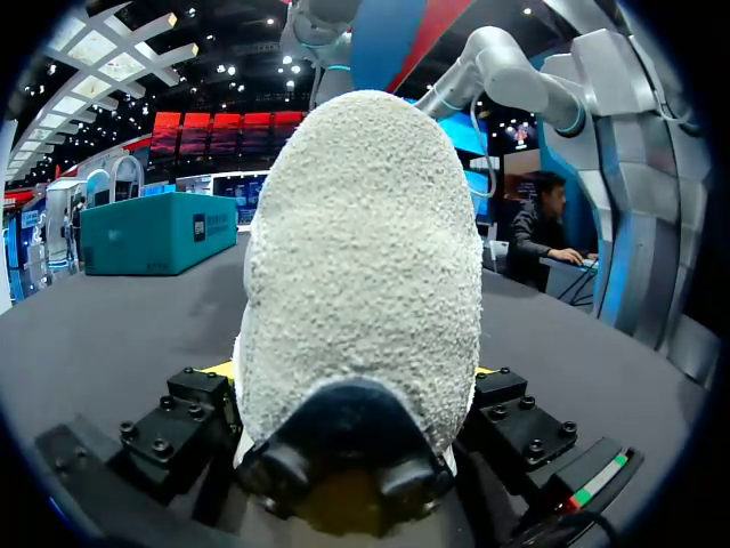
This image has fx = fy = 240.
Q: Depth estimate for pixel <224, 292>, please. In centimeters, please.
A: Approximately 27.2 cm.
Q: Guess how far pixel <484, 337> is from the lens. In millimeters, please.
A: I'd estimate 193 mm.
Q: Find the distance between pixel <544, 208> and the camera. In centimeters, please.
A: Estimated at 114.8 cm.
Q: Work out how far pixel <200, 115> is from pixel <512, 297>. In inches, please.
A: approx 252.7 in
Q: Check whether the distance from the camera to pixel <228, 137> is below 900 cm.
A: Yes.
